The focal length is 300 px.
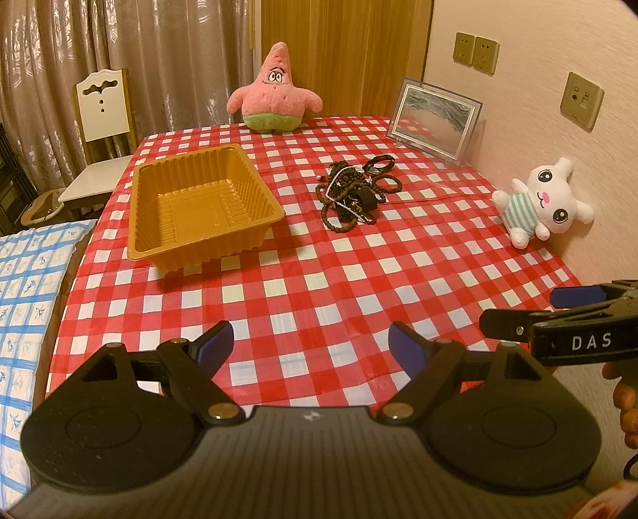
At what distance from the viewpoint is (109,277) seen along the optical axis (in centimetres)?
36.2

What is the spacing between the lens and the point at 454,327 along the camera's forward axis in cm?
32.7

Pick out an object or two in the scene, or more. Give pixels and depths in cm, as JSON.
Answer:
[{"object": "white plush", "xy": [538, 204], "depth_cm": 38.5}, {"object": "tray", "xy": [199, 204], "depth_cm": 49.3}, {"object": "pink plush", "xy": [275, 96], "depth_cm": 64.1}, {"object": "jewelry", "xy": [356, 194], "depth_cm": 47.5}]

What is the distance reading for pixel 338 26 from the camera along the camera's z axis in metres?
0.634

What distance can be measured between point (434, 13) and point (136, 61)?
1435 mm

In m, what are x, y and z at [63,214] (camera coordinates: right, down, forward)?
(-1.361, -0.213, 1.210)

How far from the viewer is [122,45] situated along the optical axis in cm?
103.8

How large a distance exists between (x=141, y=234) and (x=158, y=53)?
1395 mm

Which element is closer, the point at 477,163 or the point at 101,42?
the point at 477,163

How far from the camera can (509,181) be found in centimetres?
54.4

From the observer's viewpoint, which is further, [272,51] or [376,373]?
[272,51]

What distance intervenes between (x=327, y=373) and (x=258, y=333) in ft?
0.293

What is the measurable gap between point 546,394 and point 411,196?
51.9 centimetres

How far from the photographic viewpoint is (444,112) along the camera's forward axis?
0.598m

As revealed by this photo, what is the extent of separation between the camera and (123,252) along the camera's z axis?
0.402 meters

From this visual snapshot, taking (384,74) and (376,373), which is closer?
(376,373)

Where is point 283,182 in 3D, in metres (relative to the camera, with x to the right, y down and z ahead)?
(-0.052, -0.133, 0.554)

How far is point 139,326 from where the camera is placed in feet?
1.027
